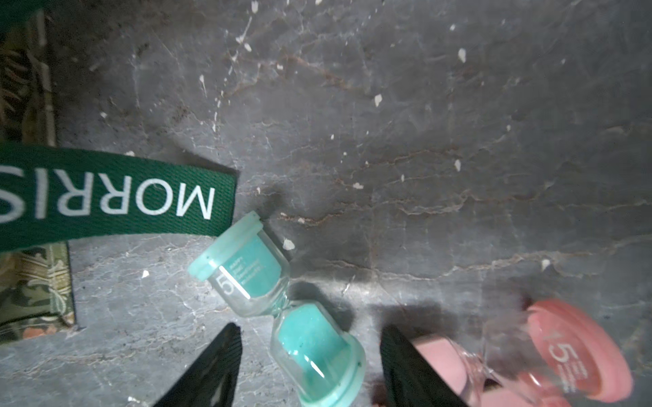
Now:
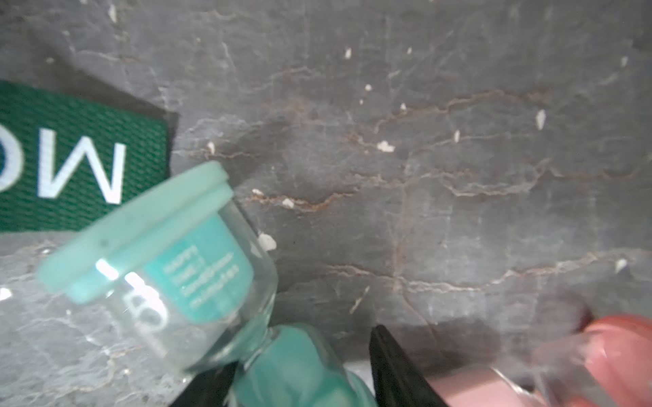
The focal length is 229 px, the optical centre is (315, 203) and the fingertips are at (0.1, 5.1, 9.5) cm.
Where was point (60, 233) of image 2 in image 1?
[180, 235]
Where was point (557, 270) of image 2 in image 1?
[492, 266]
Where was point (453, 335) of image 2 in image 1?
[420, 314]
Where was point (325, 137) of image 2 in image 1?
[321, 182]
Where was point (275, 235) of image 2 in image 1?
[293, 240]
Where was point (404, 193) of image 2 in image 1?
[372, 213]
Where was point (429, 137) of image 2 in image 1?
[384, 179]
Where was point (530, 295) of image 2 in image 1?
[475, 285]
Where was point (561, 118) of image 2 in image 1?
[472, 164]
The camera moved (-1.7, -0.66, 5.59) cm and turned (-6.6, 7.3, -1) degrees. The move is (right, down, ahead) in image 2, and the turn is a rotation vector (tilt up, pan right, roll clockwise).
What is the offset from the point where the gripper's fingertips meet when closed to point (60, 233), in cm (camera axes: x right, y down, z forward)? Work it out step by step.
In image 1: (180, 235)
Lens distortion: small
Without the rotation = (180, 235) rotated by (6.6, -7.3, 1) degrees = (138, 207)
Parallax in x = 138 - 60 = 78 px
Pixels from centre = 138 - 315 = -177 px
Depth = (focal length * move right - pixels from centre * move ahead) / parallax = (229 * (-1.7) - (-177) * 5.59) / 78 = (-389.3 - (-989.43)) / 78 = 600.13 / 78 = 7.7 cm
Right of the camera = (x - centre x) * depth / focal length = (60 - 315) * 7.7 / 229 = -8.6 cm
Down from the camera = (y - centre y) * depth / focal length = (233 - 203) * 7.7 / 229 = 1.0 cm
Offset = (right, down, depth) - fingertips = (-8.6, 1.0, 7.7) - (0.1, 5.1, 9.5) = (-8.7, -4.1, -1.8) cm
Is that point where the fingertips would close? no
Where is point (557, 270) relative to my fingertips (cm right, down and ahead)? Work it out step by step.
In image 1: (492, 266)
Lens distortion: small
Without the rotation = (492, 266) rotated by (6.6, -7.3, 1) degrees = (445, 237)
Parallax in x = 445 - 557 = -112 px
Pixels from centre = 445 - 315 = 130 px
Depth = (focal length * move right - pixels from centre * move ahead) / parallax = (229 * (-1.7) - 130 * 5.59) / (-112) = (-389.3 - 726.7) / (-112) = -1116 / (-112) = 10.0 cm
Right of the camera ~ 10.6 cm
Down from the camera ~ 2.7 cm
Offset = (right, down, depth) - fingertips = (10.6, 2.7, 10.0) - (0.1, 5.1, 9.5) = (10.5, -2.4, 0.5) cm
Is that point where the fingertips would close? no
